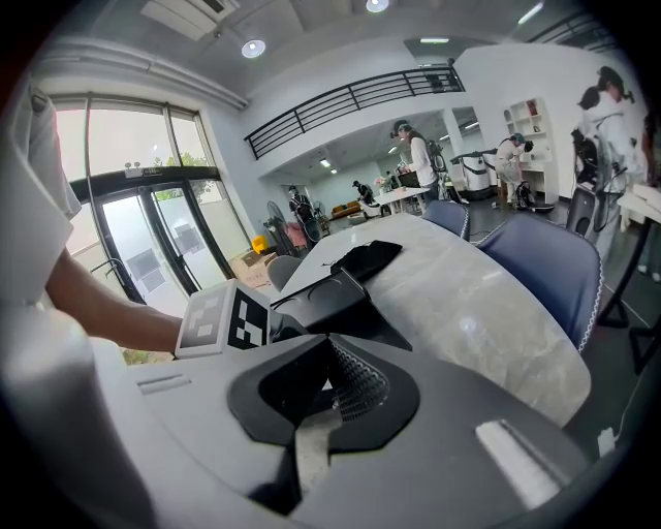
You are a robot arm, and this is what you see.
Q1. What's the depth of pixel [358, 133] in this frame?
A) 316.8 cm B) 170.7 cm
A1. A

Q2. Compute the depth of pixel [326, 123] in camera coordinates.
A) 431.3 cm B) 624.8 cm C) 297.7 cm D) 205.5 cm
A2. C

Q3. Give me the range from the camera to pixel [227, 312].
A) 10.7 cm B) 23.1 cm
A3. A

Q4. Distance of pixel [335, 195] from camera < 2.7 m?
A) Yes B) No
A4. B

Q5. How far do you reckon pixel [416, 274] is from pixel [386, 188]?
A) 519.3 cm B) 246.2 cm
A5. B

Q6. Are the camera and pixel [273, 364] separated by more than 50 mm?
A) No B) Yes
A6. B

